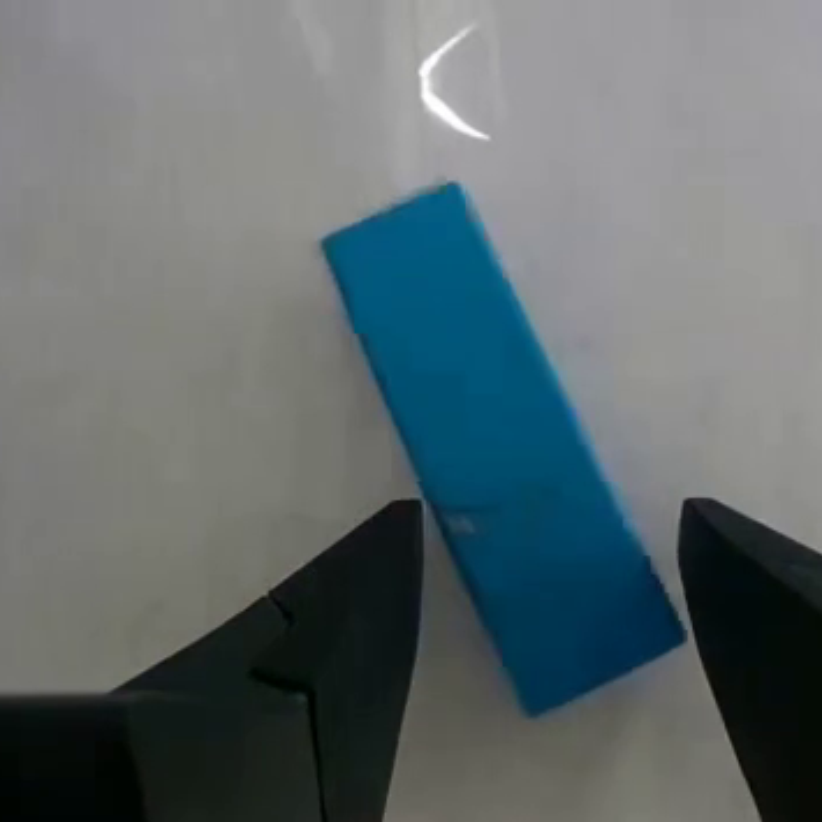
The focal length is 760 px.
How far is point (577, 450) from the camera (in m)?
0.09
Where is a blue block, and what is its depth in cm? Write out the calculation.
Location: (545, 547)
Edges: (378, 217), (609, 679)
Apparent span = √((609 - 378)² + (679 - 217)²) = 517 px
Actual span ≈ 6.4 cm
Distance from the camera = focal length · actual span / apparent span = 760 · 6.4 / 517 = 9.4 cm
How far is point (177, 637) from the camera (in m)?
0.11
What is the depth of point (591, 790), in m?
0.10
